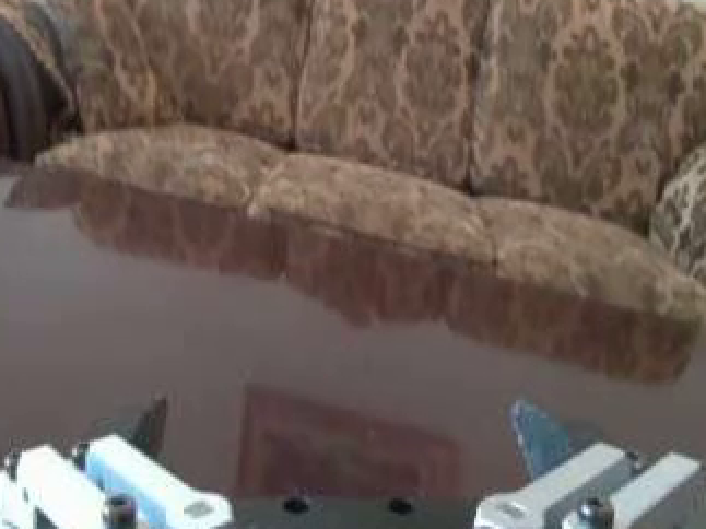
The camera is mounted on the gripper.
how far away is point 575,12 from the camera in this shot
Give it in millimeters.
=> Its depth is about 2157 millimeters.
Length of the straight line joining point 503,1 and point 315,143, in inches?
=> Close to 26.2 inches.
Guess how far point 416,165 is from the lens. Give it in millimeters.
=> Point 416,165 sits about 2194 millimeters away.
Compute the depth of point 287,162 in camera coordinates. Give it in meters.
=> Approximately 2.020 meters.
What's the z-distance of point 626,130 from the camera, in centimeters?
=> Around 214.7 centimeters.
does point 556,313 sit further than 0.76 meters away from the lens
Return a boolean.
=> true
